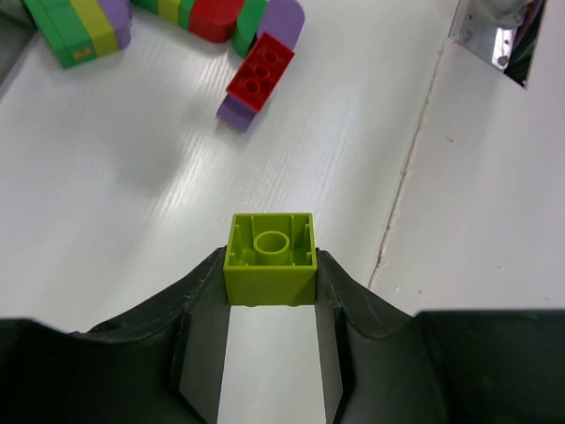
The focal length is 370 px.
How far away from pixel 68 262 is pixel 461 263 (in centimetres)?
38.6

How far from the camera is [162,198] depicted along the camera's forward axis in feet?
1.055

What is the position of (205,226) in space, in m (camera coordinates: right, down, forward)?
(-0.069, 0.013, 0.330)

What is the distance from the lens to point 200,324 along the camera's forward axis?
0.093 m

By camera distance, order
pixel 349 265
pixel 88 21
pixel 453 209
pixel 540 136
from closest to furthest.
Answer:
1. pixel 88 21
2. pixel 349 265
3. pixel 453 209
4. pixel 540 136

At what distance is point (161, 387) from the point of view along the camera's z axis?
0.066 meters

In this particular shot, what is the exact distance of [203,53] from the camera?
0.347m

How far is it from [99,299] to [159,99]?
0.179 m

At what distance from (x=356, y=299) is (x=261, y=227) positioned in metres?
0.059

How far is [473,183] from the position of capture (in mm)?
420

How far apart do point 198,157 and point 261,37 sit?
116 millimetres

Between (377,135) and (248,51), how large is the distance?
0.158m

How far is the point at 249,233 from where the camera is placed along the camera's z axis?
5.65 inches

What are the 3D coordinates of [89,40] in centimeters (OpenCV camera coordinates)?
(-15.3, -13.6, 29.1)

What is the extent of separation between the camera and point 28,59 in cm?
30.2

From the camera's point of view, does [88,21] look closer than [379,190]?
Yes

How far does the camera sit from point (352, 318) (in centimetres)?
7.8

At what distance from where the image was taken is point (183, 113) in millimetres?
335

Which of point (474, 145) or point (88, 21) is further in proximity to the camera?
point (474, 145)

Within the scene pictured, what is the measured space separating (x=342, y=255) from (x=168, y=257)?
16.6 centimetres

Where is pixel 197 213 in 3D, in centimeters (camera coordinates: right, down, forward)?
(-7.6, 0.2, 32.9)

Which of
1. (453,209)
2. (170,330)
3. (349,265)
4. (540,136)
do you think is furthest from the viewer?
(540,136)

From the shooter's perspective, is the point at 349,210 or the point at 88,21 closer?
the point at 88,21
